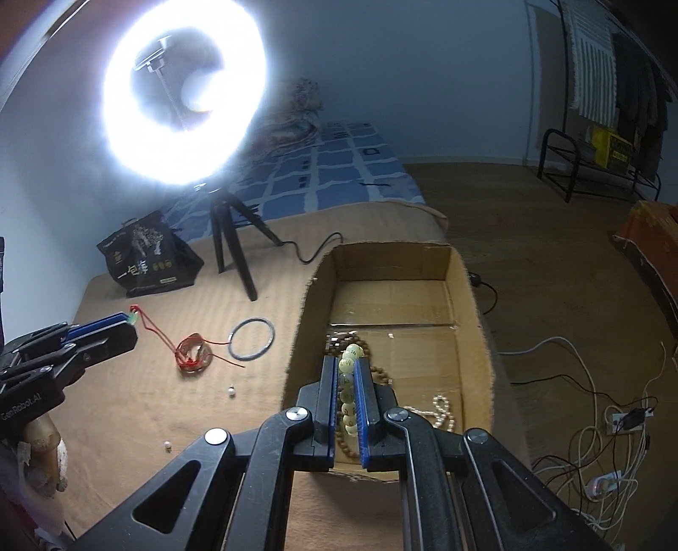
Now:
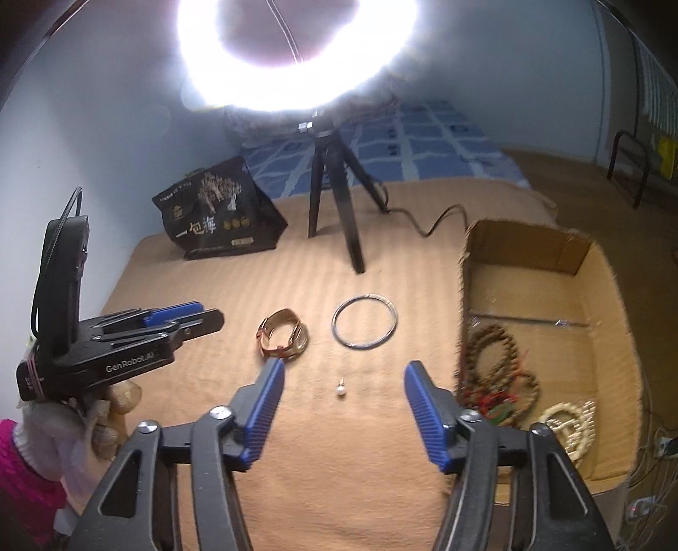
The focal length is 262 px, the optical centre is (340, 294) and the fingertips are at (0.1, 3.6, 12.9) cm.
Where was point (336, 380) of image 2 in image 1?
[229, 384]
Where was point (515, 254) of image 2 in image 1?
[377, 270]
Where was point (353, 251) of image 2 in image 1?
[246, 283]
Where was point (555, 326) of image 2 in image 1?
[417, 329]
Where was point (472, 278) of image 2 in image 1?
[335, 296]
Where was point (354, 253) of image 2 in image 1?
[247, 285]
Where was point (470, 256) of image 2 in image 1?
[321, 279]
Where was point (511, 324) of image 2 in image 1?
[370, 331]
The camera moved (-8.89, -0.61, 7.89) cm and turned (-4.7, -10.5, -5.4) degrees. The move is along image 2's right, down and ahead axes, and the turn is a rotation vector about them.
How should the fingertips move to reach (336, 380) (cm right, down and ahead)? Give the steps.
In image 1: (229, 384)
Lens distortion: too large to triangulate
Estimated depth ≈ 24.7 cm
Right of the camera ≈ -0.5 cm
Down from the camera ≈ 8.4 cm
Offset = (right, down, depth) - fingertips = (-0.5, 8.4, 24.7) - (0.1, 3.6, 12.9) = (-0.6, 4.8, 11.8) cm
Would closing now pinch that exact spot? no
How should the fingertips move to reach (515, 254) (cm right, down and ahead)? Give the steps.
In image 1: (377, 270)
Lens distortion: too large to triangulate
Estimated depth ≈ 25.6 cm
Right of the camera ≈ 20.5 cm
Down from the camera ≈ -4.8 cm
Offset = (right, down, depth) - fingertips = (20.5, -4.8, 25.6) - (0.1, 3.6, 12.9) = (20.4, -8.4, 12.7) cm
Would closing now pinch that exact spot? no
